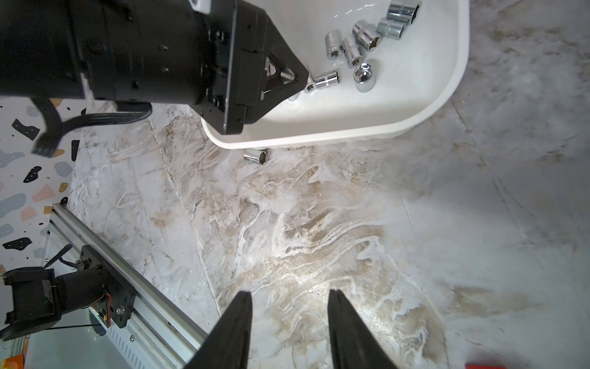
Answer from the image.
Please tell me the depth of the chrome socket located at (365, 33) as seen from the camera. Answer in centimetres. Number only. 21.3
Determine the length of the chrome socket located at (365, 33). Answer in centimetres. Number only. 3.2
